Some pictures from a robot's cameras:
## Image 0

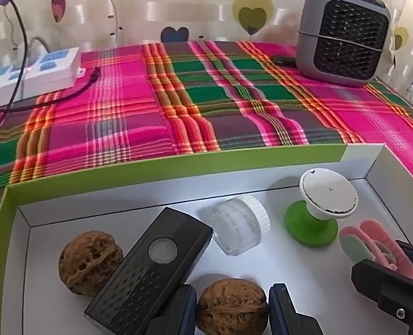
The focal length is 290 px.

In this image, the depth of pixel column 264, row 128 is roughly 230 mm.
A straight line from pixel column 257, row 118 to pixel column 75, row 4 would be 329 mm long.
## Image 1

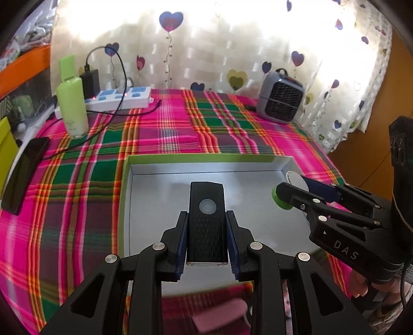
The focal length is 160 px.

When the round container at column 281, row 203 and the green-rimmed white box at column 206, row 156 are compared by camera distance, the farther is the green-rimmed white box.
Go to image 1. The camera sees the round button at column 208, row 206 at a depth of 114 mm.
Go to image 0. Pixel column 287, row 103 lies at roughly 282 mm from the camera.
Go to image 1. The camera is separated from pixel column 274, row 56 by 385 mm.
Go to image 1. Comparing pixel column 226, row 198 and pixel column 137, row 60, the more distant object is pixel column 137, row 60.
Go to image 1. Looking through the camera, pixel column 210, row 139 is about 264 mm away.
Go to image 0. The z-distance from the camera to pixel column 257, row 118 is 243 mm.
